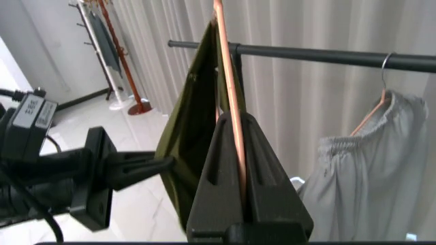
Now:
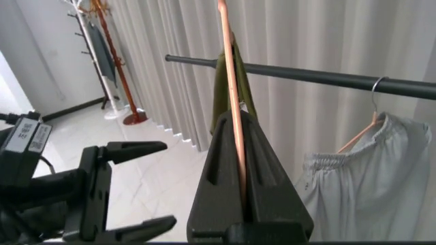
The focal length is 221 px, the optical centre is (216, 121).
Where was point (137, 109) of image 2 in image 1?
[142, 100]
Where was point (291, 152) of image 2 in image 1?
[296, 137]
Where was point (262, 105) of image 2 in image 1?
[267, 90]
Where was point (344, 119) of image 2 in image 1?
[350, 102]
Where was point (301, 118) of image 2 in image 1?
[307, 102]
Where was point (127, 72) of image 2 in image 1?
[130, 62]
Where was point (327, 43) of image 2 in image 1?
[333, 24]
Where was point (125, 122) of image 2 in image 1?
[129, 113]
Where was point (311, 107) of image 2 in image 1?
[317, 90]
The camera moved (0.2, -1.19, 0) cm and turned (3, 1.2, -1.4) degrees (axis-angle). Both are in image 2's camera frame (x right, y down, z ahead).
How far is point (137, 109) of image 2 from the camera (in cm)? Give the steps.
Same point in image 1: (142, 100)
Lens distortion: small
With the camera's turn undone = (142, 100) rotated by (-3, -1.2, 1.4) degrees = (138, 110)
Disparity in x = 138 - 137 = 1 px, too small to triangulate
Estimated depth ≈ 343.5 cm
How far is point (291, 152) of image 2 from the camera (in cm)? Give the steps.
Same point in image 1: (296, 137)
Lens distortion: small
With the camera's turn undone = (296, 137) rotated by (-3, -1.2, 1.4) degrees = (291, 150)
Disparity in y = 150 - 152 = -2 px, too small to triangulate
Estimated depth ≈ 143.1 cm
